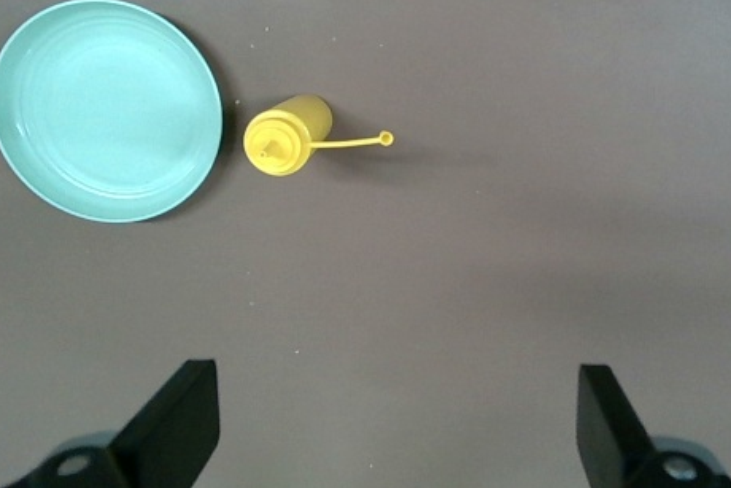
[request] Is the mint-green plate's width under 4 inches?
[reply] No.
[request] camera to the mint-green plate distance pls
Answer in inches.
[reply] 21.7 inches.
